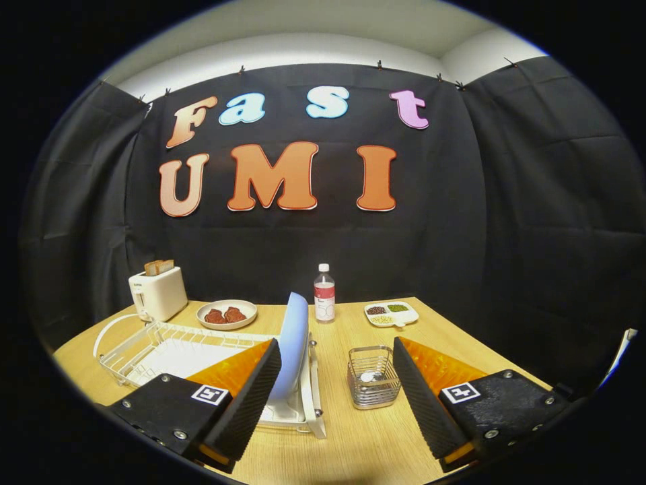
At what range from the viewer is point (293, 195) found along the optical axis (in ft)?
2.648

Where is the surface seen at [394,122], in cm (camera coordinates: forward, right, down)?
(78.7, 30.0, -60.0)

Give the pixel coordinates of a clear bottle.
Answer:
(324, 294)

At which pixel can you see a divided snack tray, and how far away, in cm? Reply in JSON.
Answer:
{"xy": [391, 313], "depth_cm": 59.8}

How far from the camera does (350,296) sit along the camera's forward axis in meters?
0.840

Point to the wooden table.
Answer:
(363, 438)

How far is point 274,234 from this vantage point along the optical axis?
0.819 metres

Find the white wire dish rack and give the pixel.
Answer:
(167, 347)

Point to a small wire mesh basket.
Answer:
[374, 378]

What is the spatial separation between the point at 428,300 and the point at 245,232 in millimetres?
817

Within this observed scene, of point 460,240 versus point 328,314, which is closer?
point 328,314

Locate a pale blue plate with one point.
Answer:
(295, 350)

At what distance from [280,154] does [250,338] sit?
2.411ft

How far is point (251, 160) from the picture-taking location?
0.790 m

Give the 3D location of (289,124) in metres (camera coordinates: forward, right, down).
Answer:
(0.781, -0.143, -0.555)

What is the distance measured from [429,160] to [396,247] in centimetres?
45.8

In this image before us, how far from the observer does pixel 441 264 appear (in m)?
0.812

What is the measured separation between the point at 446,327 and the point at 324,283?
0.370 meters

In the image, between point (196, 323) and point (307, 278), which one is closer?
point (196, 323)

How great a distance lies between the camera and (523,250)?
582 millimetres

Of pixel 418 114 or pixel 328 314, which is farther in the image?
pixel 418 114

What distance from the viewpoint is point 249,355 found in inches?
4.36

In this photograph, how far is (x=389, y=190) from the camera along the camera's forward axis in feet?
2.669
